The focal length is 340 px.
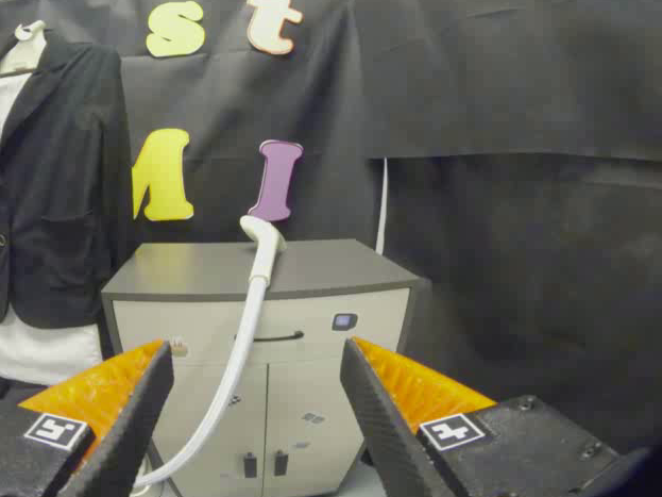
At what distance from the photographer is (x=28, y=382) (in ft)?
1.473

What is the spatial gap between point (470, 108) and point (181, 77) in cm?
84.4

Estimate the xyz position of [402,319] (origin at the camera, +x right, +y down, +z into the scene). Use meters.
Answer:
(0.129, 0.145, 0.588)

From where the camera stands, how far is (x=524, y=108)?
563mm

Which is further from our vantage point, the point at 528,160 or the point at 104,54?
the point at 528,160

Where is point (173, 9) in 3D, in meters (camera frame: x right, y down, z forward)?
(-0.475, -0.899, 0.762)

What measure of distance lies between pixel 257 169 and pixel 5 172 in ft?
2.460

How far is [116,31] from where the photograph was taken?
28.33 inches

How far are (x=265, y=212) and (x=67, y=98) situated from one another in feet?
2.464

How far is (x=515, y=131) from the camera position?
59.8cm

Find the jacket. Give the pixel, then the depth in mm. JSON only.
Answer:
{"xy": [43, 186], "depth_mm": 429}

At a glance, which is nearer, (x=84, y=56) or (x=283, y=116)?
(x=84, y=56)

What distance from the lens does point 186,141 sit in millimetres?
911

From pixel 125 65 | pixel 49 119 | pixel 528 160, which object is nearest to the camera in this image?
pixel 49 119

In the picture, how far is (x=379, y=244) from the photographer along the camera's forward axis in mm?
1183

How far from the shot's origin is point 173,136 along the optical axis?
0.890 m

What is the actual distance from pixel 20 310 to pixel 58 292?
0.107 metres

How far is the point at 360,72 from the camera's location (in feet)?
3.228

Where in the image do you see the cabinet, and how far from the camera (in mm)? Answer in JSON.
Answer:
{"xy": [198, 275], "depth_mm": 560}
